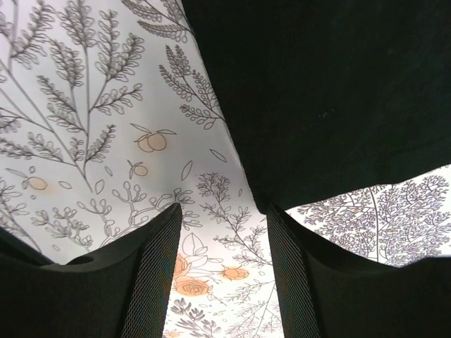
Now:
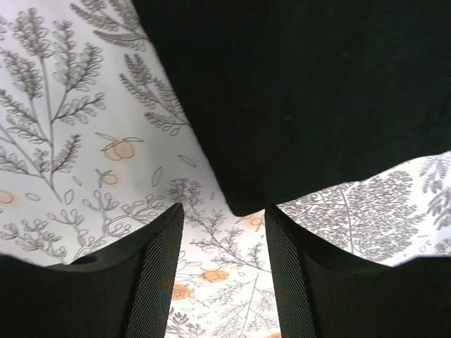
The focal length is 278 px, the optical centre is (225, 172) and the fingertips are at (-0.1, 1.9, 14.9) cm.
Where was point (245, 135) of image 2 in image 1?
[278, 132]
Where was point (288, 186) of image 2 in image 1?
[317, 186]
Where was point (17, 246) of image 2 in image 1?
[47, 232]
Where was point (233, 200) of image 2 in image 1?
[259, 198]
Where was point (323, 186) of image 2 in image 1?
[353, 188]
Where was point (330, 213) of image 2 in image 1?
[358, 215]
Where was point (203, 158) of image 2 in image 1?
[234, 154]
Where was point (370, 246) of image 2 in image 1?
[396, 252]
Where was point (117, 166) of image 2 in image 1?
[148, 158]
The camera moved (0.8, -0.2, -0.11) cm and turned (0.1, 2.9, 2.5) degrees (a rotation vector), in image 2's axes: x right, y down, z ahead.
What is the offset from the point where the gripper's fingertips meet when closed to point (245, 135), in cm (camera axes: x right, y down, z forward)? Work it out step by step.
Same point in image 1: (278, 132)
Lens distortion: small
With the camera's turn undone = (278, 132) rotated by (-0.1, -2.9, -2.5) degrees = (262, 131)
Parallax in x = 262 - 245 = 17 px
Pixels from centre = 262 - 225 = 37 px
Depth = (focal length * move right - pixels from centre * move ahead) / parallax = (278 * 0.8 - 37 * (-0.11)) / 17 = (222.4 - (-4.07)) / 17 = 226.47 / 17 = 13.3 cm
Right of the camera = (x - centre x) * depth / focal length = (245 - 225) * 13.3 / 278 = 1.0 cm
Down from the camera = (y - centre y) * depth / focal length = (135 - 172) * 13.3 / 278 = -1.8 cm
From the fingertips = (right, down, depth) - fingertips = (1.0, -1.8, 13.3) - (-0.1, 1.9, 14.9) = (1.1, -3.7, -1.6) cm
Would the fingertips close on that exact spot? no
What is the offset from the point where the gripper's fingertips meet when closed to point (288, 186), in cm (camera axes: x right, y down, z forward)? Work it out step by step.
Same point in image 1: (317, 186)
Lens distortion: small
With the camera's turn undone = (317, 186) rotated by (-0.1, -2.9, -2.5) degrees = (302, 183)
Parallax in x = 302 - 288 = 14 px
Pixels from centre = 302 - 225 = 77 px
Depth = (focal length * move right - pixels from centre * move ahead) / parallax = (278 * 0.8 - 77 * (-0.11)) / 14 = (222.4 - (-8.47)) / 14 = 230.87 / 14 = 16.5 cm
Right of the camera = (x - centre x) * depth / focal length = (288 - 225) * 16.5 / 278 = 3.7 cm
Down from the camera = (y - centre y) * depth / focal length = (186 - 172) * 16.5 / 278 = 0.8 cm
From the fingertips = (right, down, depth) - fingertips = (3.7, 0.8, 16.5) - (-0.1, 1.9, 14.9) = (3.8, -1.1, 1.6) cm
Would the fingertips close on that exact spot? no
